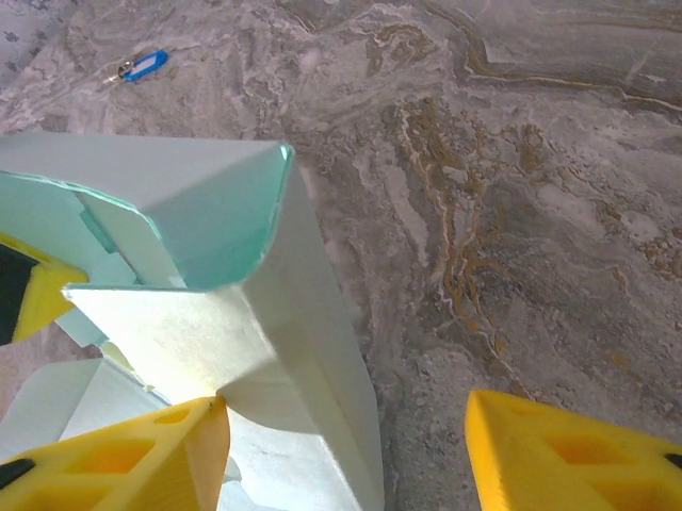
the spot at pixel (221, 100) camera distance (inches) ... 13.3
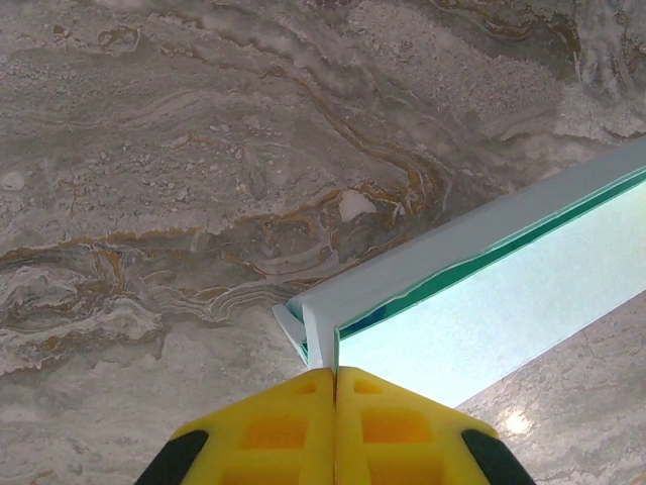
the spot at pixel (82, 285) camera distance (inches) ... 7.9
